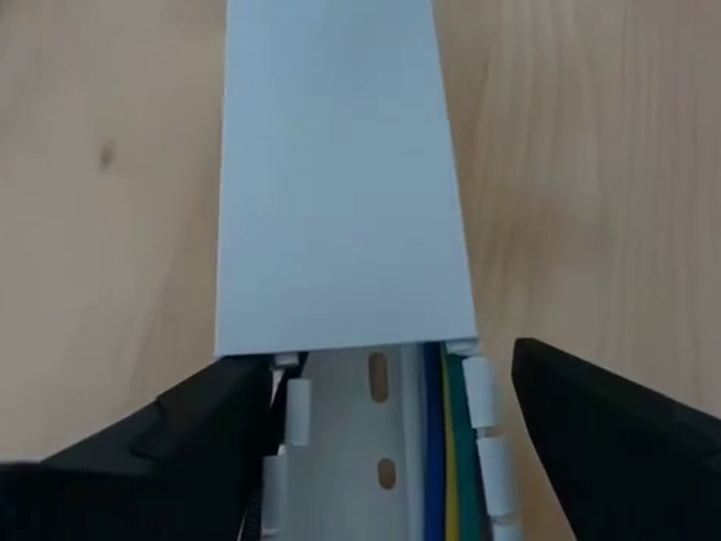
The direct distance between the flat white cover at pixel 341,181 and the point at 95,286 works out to 0.094 m.
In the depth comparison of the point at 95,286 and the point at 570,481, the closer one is the point at 570,481.
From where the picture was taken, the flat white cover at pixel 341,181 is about 0.098 m away.
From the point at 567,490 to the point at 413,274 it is 0.047 m.
